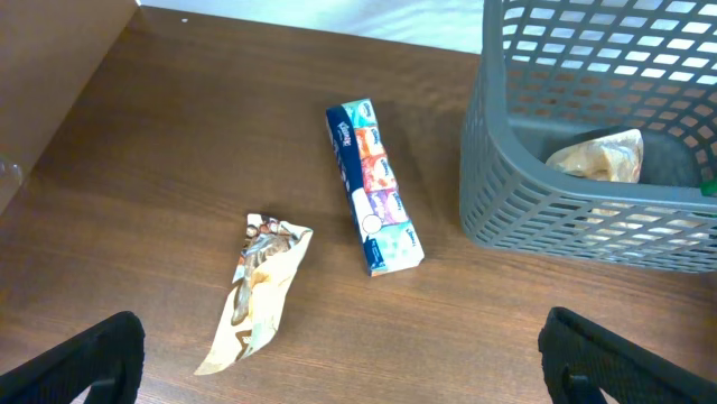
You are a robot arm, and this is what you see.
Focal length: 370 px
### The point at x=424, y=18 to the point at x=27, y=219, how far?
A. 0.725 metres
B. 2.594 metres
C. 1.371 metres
A

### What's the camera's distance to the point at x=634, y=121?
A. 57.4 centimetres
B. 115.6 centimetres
A

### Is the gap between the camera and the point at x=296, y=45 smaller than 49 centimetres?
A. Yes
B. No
B

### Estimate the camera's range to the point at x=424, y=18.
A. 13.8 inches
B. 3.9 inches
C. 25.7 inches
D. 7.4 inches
C

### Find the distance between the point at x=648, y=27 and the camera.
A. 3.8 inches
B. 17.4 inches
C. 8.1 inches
B

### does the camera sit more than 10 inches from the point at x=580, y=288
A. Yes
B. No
A

